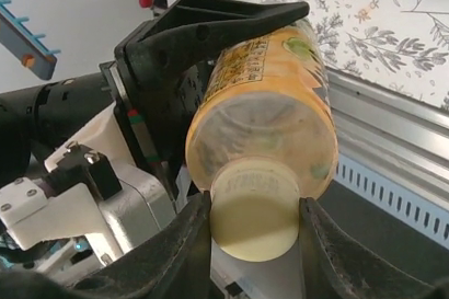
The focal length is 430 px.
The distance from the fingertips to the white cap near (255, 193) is 0.5in.
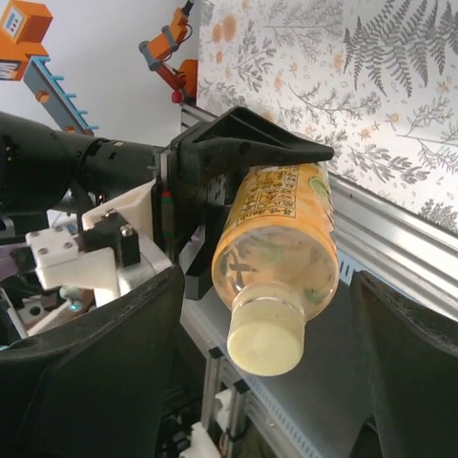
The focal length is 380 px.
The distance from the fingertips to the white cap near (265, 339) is 1.0in.
